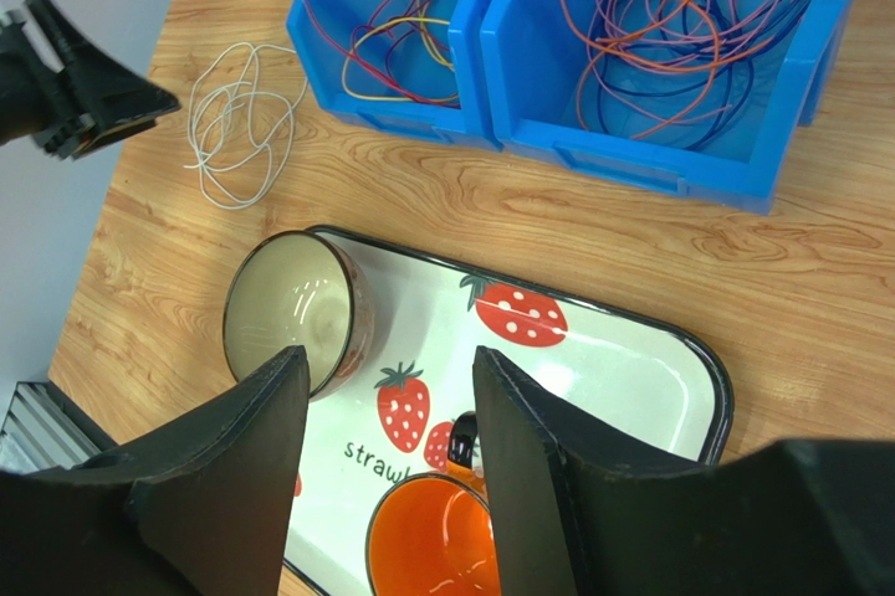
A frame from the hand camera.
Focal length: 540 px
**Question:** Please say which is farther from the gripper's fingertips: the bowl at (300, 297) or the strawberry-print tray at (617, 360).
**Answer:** The bowl.

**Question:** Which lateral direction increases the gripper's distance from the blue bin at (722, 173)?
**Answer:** Left.

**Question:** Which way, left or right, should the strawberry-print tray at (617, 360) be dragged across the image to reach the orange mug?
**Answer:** Left.

